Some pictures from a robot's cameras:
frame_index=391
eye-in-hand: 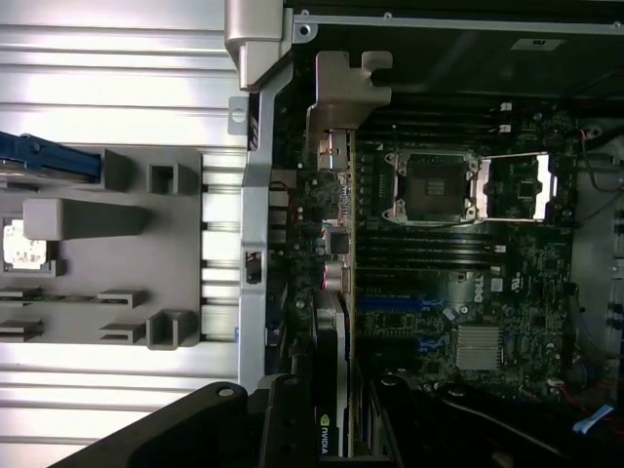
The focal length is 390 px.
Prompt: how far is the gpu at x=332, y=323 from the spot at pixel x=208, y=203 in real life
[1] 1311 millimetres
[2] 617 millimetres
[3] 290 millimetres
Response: 3

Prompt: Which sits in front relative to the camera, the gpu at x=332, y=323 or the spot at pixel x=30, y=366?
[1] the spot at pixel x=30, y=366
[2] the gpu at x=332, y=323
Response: 2

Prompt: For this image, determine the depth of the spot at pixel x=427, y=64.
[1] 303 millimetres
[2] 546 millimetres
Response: 1

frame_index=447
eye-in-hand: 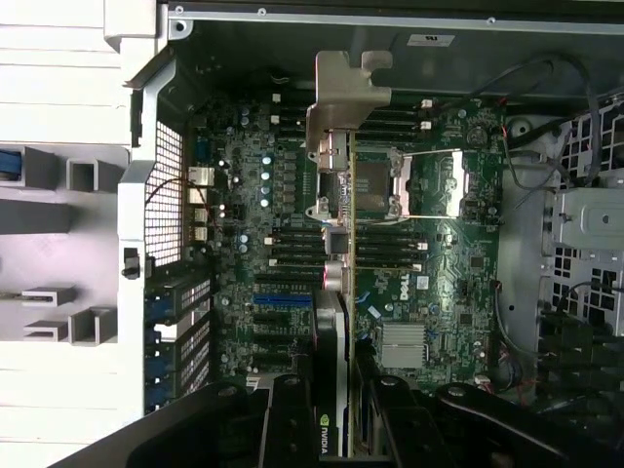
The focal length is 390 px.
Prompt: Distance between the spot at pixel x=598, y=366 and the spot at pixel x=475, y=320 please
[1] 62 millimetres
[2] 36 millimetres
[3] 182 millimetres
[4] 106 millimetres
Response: 4

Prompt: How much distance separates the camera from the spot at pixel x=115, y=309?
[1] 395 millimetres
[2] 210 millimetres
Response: 1

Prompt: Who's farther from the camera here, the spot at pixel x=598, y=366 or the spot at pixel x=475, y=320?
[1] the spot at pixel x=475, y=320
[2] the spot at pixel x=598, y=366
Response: 1

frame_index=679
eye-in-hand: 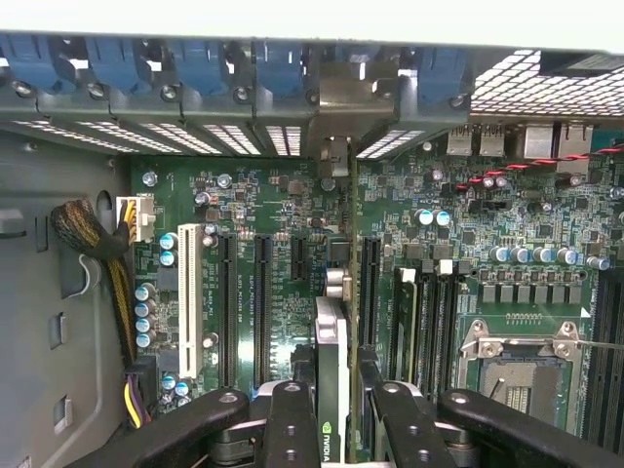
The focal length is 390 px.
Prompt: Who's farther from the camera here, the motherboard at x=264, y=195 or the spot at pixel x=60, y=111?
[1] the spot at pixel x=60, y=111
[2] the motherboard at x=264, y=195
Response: 2

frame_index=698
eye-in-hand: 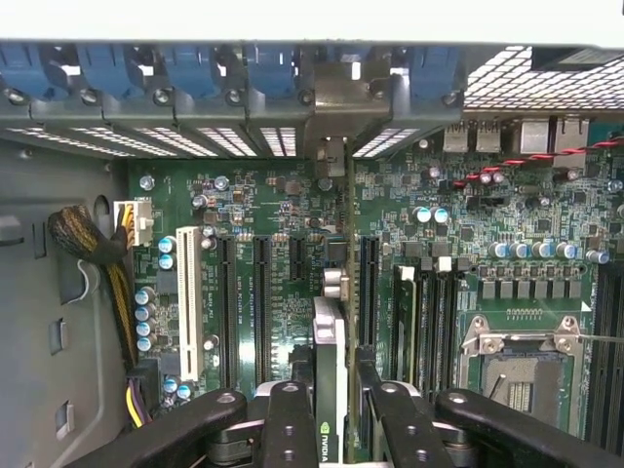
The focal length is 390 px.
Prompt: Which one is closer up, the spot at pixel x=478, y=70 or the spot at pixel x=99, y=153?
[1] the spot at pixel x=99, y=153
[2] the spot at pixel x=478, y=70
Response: 2

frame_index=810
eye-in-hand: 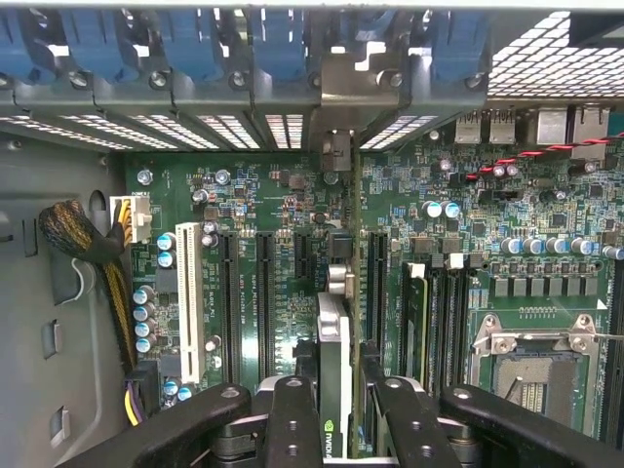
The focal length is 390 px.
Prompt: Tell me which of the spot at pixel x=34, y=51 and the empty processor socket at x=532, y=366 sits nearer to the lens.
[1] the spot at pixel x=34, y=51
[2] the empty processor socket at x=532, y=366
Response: 1

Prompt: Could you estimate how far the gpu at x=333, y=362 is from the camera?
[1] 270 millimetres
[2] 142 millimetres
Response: 2

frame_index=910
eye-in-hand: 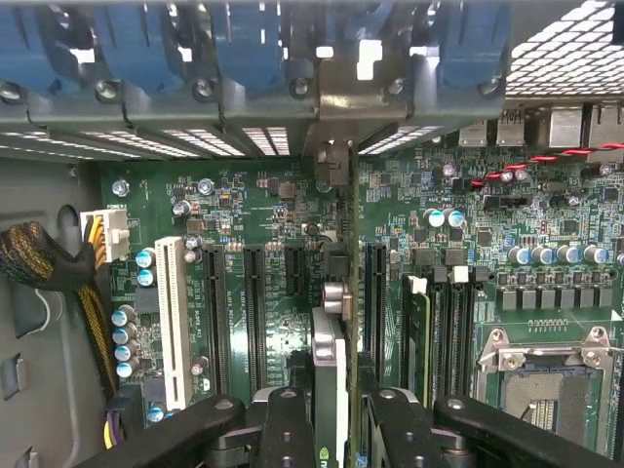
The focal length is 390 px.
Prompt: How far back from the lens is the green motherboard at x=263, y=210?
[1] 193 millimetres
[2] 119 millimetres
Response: 1

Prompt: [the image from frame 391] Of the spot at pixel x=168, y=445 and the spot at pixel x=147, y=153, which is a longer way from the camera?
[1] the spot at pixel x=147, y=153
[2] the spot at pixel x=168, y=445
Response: 1

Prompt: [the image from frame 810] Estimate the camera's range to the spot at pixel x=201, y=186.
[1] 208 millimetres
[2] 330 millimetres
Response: 1

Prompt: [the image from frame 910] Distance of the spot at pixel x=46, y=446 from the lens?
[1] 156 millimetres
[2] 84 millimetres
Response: 1

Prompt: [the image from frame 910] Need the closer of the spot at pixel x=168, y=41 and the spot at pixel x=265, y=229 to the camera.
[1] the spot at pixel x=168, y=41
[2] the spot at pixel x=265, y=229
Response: 1

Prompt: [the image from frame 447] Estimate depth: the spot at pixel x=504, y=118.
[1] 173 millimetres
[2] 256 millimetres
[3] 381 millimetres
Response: 3

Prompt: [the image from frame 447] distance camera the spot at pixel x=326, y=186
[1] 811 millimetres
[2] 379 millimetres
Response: 2

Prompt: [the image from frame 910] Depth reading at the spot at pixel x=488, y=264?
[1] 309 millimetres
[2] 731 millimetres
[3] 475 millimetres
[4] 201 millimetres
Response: 4

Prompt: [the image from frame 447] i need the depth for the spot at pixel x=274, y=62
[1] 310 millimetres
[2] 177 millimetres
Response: 1

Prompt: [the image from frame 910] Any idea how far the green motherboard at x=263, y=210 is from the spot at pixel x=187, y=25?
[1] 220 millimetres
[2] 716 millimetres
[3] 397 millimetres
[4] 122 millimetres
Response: 4

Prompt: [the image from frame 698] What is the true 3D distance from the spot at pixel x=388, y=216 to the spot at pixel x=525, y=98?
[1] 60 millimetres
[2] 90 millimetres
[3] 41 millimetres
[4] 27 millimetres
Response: 2

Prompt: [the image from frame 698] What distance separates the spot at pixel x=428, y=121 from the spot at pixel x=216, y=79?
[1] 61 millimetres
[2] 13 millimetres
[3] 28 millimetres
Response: 1

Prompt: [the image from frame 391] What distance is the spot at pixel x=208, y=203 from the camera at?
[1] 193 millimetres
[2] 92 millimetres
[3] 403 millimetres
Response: 3

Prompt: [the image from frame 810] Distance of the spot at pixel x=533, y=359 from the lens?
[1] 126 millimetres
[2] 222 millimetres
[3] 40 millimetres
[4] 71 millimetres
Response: 2

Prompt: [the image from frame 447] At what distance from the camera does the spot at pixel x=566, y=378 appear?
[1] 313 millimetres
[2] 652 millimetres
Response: 1

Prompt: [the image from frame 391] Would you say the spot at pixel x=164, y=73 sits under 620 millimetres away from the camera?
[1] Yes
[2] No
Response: 1

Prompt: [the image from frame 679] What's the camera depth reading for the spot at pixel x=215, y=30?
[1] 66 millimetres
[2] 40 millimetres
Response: 1

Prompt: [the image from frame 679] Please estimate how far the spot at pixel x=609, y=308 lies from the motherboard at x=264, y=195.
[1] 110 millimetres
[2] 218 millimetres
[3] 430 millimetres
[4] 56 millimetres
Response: 2

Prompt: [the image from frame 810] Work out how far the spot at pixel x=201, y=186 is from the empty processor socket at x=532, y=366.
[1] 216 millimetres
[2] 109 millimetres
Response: 1

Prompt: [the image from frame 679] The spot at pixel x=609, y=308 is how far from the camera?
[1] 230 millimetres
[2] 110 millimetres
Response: 1

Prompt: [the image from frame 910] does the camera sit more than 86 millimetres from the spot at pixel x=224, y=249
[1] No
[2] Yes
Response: 2

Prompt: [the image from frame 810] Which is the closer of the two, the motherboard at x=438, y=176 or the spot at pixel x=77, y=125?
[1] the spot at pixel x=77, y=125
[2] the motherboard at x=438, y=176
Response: 1

